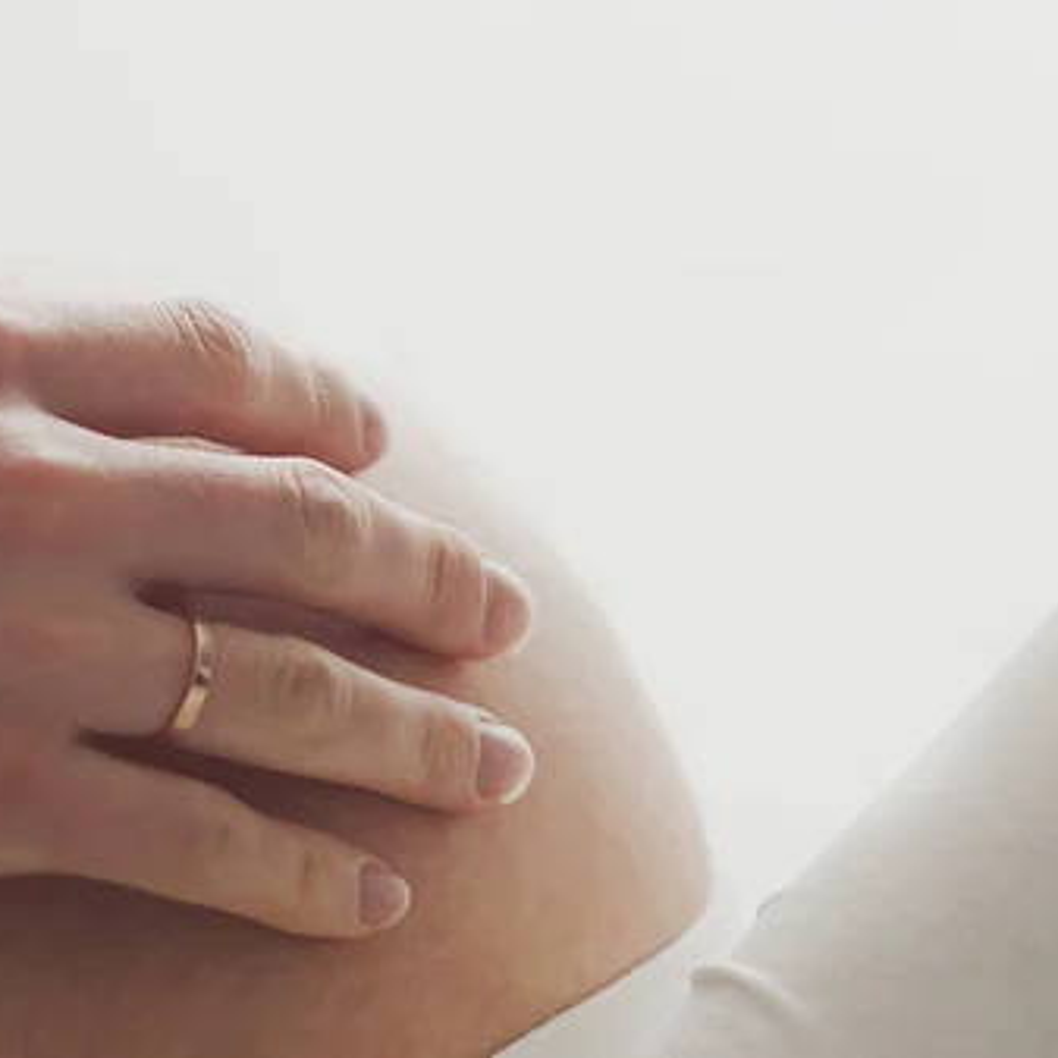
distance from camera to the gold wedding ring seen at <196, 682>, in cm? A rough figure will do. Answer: It's about 53 cm away.
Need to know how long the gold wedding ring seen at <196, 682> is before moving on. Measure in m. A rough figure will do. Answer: 0.02 m.
